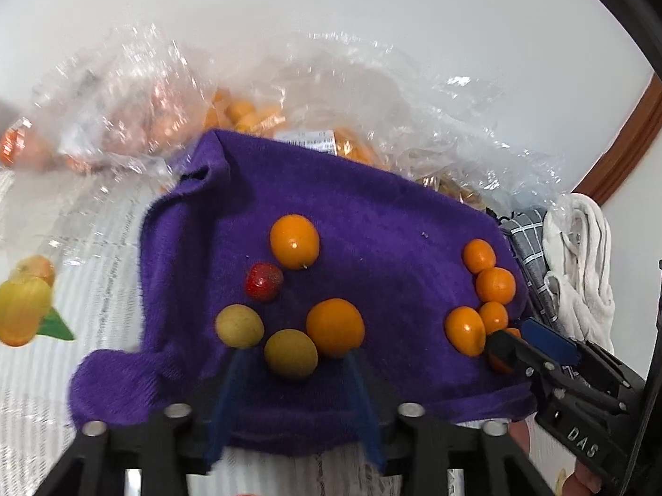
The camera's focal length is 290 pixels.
Prompt: Is the red fruit seen at (266, 276) a place that the purple towel seen at (394, 238) reaches by moving closer to the camera or farther from the camera? Answer in JSON.
Response: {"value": "closer"}

Prompt: Is the measured width of the red fruit seen at (266, 276) above 40mm? Answer in JSON.
Response: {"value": false}

Prompt: in the image, relative to the red fruit seen at (266, 276), is the purple towel seen at (394, 238) left or right? Answer in JSON.
Response: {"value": "right"}

